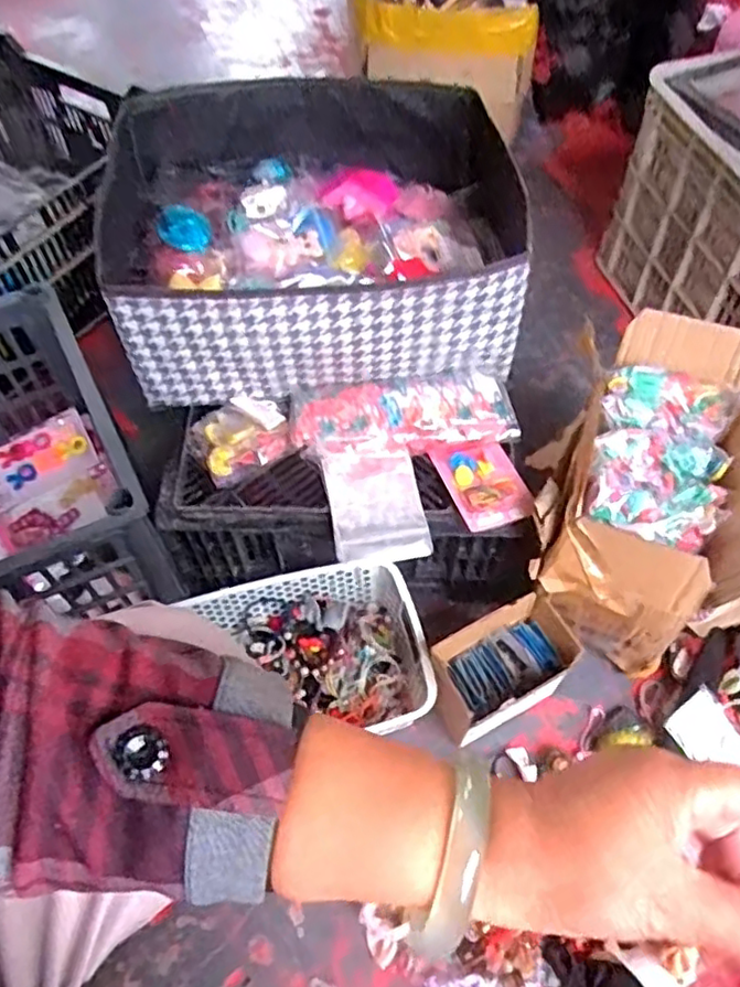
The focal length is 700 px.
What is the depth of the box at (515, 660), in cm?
74.9
